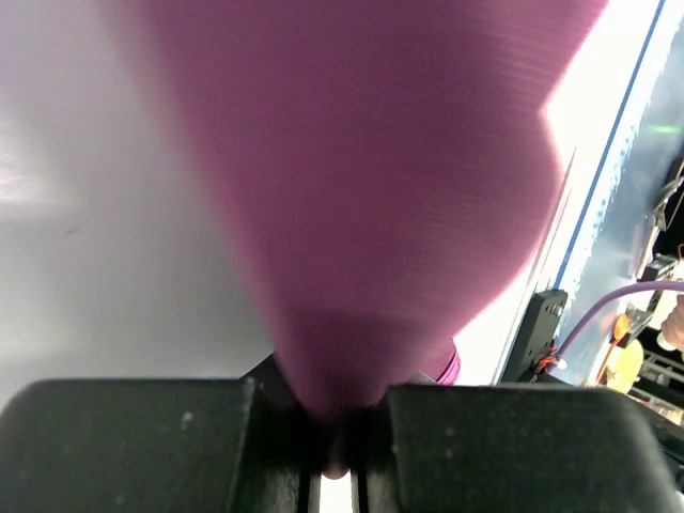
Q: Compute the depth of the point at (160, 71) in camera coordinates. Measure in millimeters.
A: about 82 millimeters
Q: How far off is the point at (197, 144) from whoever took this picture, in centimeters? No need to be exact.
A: about 9 centimeters
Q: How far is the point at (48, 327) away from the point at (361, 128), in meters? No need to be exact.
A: about 0.08 meters
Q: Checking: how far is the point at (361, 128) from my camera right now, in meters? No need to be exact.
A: about 0.09 meters
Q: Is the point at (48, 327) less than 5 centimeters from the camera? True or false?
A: false
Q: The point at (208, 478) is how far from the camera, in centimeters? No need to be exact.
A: about 3 centimeters
